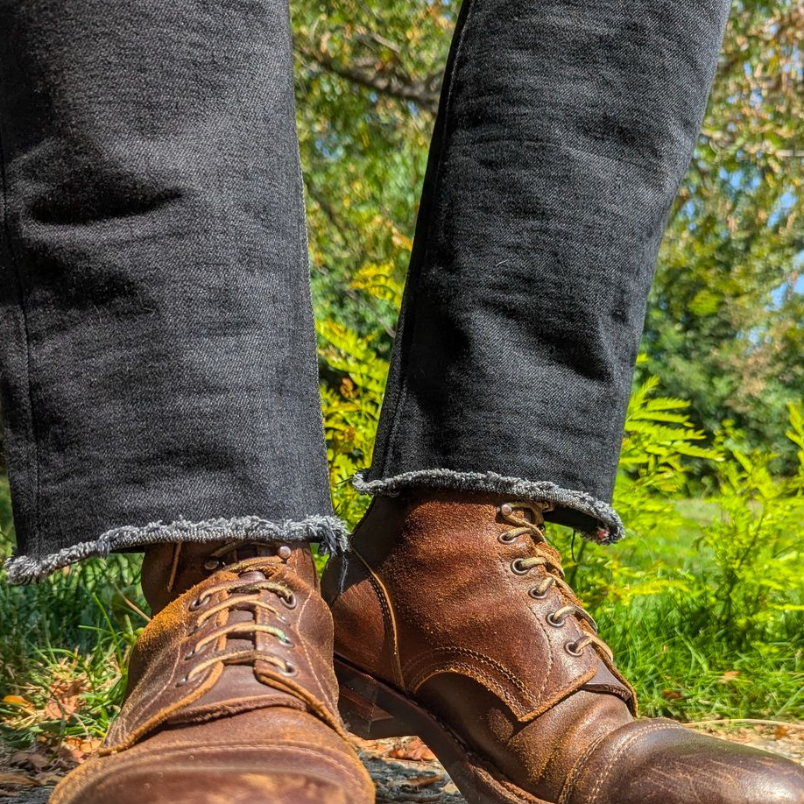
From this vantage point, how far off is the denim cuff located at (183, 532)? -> roughly 25 inches
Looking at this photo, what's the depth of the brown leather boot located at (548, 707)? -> roughly 27 inches
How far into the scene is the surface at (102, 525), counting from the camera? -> roughly 25 inches
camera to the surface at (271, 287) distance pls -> roughly 25 inches
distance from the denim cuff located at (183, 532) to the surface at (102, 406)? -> roughly 2 inches
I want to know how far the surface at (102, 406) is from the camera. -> roughly 25 inches
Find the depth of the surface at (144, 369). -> roughly 25 inches
